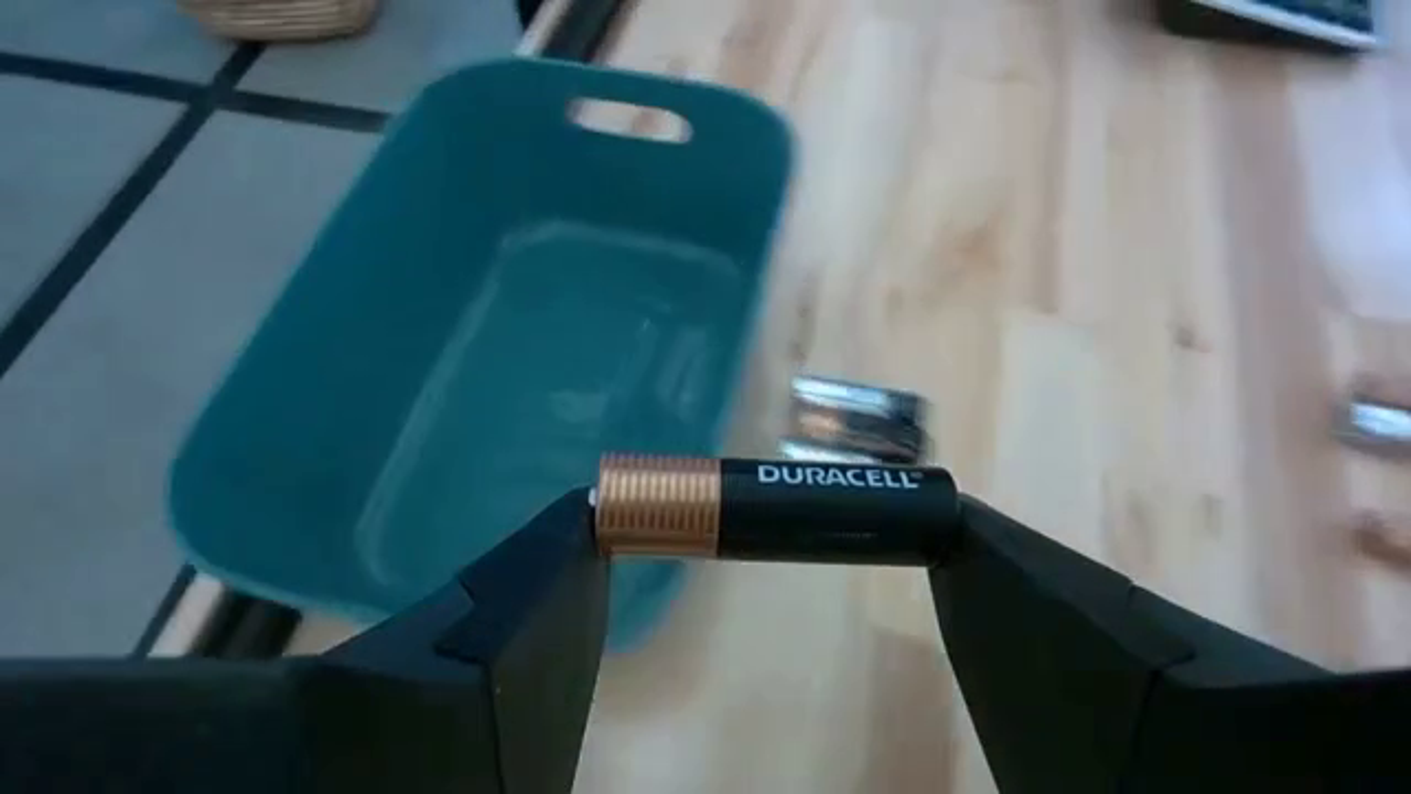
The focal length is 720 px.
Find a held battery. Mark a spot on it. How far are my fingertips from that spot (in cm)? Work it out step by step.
Where the fingertips would meet: at (779, 529), depth ≈ 11.0 cm
Held battery: at (770, 506), depth ≈ 9.2 cm
Ahead = object depth − fingertip depth = 9.2 − 11.0 = -1.8 cm
Right of the fingertips ≈ -0.3 cm
Down from the fingertips ≈ -0.6 cm
Straight-line distance = √(ahead² + right² + down²) = √((-1.8)² + (-0.3)² + (-0.6)²) = 1.9 cm
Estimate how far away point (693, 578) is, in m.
0.252
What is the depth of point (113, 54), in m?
1.792
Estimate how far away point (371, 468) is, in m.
0.264
